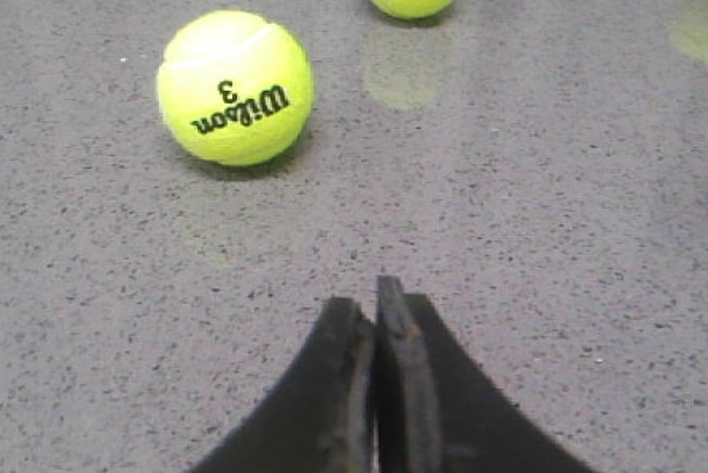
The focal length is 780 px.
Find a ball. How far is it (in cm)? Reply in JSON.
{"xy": [234, 82], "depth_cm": 31.4}
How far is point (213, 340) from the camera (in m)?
0.271
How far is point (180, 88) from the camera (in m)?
0.318
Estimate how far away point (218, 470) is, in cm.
7.2
